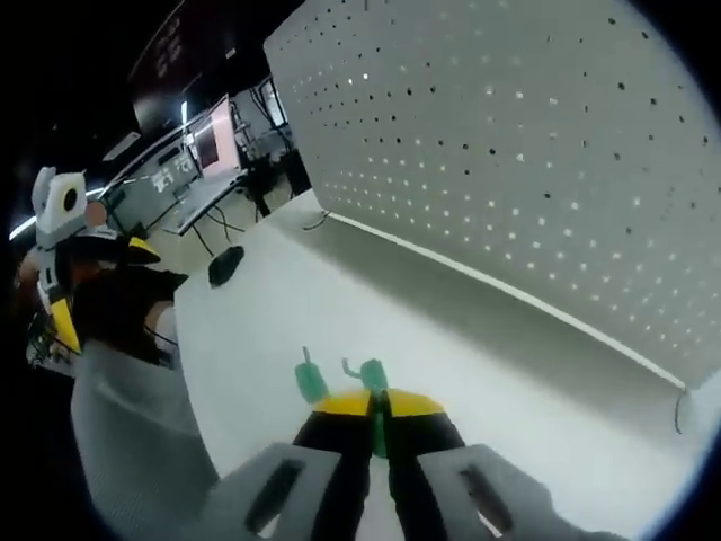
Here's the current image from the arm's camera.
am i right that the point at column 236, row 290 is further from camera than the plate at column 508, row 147 yes
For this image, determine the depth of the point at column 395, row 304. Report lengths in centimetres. 26.9 cm
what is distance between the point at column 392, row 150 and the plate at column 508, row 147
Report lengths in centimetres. 13.0 cm
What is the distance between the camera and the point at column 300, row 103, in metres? 0.276 m
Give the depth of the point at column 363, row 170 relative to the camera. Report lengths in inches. 11.6 in
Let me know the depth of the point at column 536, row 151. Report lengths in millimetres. 129 mm
